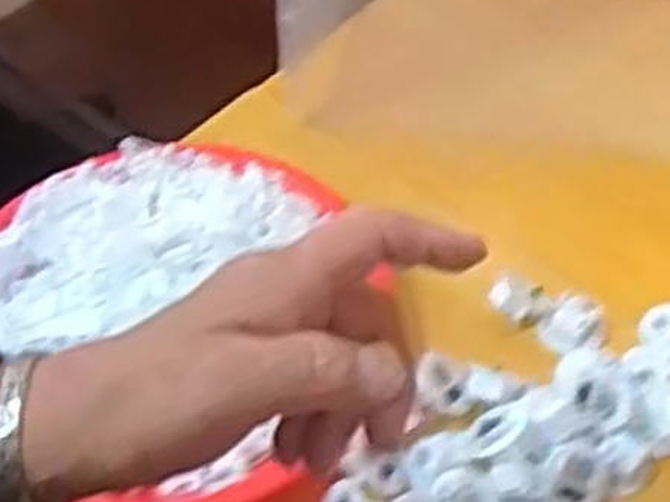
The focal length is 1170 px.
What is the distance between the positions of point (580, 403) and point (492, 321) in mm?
68

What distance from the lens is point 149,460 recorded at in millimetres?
346

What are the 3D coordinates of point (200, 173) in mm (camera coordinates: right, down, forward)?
(-74, -43, 637)

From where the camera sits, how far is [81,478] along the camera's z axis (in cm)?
34.8

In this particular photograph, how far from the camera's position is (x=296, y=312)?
1.169ft

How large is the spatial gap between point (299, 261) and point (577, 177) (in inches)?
13.54

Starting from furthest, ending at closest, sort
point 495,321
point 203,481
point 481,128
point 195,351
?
point 481,128, point 495,321, point 203,481, point 195,351

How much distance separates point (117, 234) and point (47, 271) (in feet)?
0.14

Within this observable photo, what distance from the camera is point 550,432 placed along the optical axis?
0.54m

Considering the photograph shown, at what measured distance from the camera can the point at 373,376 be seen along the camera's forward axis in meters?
0.35

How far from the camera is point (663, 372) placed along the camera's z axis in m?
0.57

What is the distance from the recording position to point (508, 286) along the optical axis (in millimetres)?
594

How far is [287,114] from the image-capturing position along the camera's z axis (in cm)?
69.6

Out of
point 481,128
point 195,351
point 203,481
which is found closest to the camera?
point 195,351

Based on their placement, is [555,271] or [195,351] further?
[555,271]

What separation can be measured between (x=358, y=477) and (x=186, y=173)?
0.656 feet

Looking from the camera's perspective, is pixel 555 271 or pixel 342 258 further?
pixel 555 271

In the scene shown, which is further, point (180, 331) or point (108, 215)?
point (108, 215)

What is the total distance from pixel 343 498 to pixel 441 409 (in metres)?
0.07

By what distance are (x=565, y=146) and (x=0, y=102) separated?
83.1cm

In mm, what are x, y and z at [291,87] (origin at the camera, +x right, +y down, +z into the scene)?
(-27, -101, 717)

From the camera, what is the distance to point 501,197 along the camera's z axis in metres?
0.67

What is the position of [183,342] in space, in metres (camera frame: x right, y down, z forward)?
(-0.045, 0.027, 0.345)
